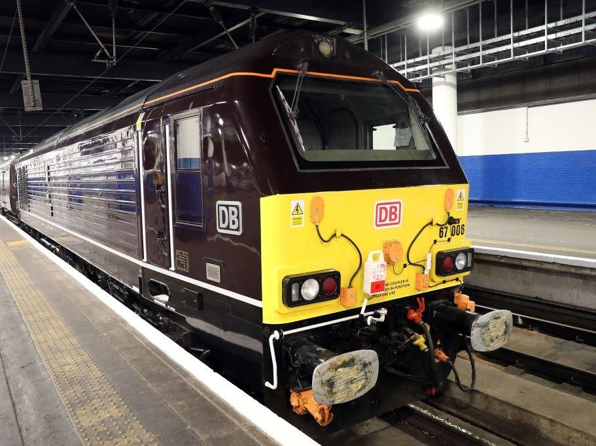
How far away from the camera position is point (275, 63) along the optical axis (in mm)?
3465

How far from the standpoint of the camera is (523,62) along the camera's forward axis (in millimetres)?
13473

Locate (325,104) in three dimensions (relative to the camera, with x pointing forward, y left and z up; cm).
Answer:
(386, -22, 93)

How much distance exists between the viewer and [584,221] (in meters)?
11.7

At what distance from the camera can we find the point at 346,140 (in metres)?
4.07

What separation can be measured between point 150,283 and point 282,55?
98.4 inches

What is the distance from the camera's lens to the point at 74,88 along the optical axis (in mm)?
18112

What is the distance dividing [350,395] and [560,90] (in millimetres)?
13014

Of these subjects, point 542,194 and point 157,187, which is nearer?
point 157,187

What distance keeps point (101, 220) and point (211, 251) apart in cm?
302

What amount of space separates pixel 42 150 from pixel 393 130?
892 centimetres

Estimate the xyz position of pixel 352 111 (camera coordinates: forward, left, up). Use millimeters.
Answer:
(4058, -448, 926)

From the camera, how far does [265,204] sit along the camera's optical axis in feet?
9.96

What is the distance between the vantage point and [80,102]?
19.4 meters

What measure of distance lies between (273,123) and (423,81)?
1492 cm

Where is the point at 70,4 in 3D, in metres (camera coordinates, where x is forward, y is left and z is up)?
(8.94, 4.22, 4.05)

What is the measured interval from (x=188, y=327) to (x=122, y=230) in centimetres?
171

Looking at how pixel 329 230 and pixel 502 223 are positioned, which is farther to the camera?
pixel 502 223

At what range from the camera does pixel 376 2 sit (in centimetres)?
1012

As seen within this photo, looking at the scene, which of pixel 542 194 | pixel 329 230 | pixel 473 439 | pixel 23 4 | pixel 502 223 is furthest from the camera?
pixel 542 194

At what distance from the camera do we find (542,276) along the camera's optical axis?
7.18 metres

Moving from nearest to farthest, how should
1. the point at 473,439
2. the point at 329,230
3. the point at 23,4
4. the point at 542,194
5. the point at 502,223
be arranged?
1. the point at 329,230
2. the point at 473,439
3. the point at 23,4
4. the point at 502,223
5. the point at 542,194

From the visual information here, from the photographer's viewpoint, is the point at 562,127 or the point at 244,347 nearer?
the point at 244,347
